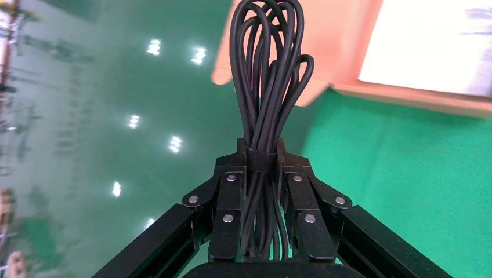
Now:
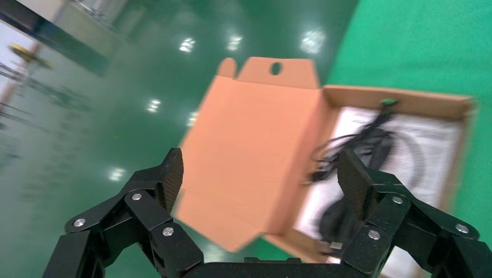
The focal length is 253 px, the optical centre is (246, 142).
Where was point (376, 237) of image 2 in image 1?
on the gripper
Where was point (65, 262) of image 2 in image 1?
on the gripper
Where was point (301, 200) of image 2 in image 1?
[367, 33]
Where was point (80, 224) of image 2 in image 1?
on the gripper
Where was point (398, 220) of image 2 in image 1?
on the gripper
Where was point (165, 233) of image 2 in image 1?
on the gripper
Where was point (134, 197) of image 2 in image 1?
on the gripper
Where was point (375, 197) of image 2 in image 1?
on the gripper
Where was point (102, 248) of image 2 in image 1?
on the gripper
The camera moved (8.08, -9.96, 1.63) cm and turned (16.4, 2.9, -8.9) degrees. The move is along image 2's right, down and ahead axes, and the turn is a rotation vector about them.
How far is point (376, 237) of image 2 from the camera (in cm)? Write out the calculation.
Same point in image 1: it moves with the camera, so can't triangulate
Depth by eye ≈ 8.4 cm
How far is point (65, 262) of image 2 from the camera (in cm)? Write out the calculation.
Same point in image 1: it moves with the camera, so can't triangulate
Depth by eye ≈ 7.6 cm
